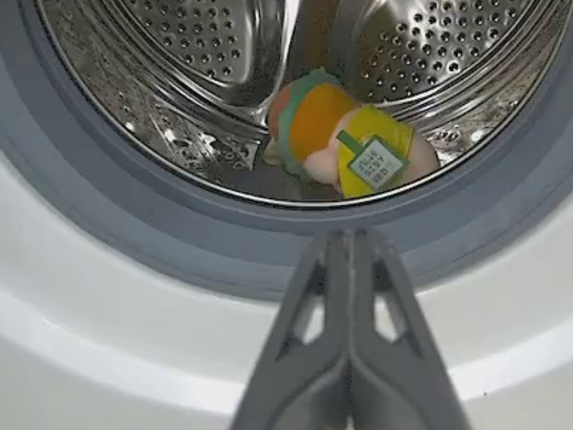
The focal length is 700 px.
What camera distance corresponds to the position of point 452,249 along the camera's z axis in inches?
15.06

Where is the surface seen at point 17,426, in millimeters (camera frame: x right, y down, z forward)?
(-172, 137, 468)

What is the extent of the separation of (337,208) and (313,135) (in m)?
0.173

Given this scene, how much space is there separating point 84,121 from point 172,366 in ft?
0.529

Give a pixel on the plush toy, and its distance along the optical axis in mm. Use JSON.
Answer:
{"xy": [343, 143], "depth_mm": 602}

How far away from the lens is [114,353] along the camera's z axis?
446 millimetres

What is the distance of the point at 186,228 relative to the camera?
421 millimetres

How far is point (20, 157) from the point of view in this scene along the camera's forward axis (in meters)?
0.376

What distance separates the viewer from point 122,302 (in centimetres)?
42.9

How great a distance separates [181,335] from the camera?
44.0cm

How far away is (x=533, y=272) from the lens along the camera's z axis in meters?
0.389

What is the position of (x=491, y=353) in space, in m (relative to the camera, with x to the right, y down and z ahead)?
(0.126, 0.087, 0.421)

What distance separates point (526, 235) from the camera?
379 mm
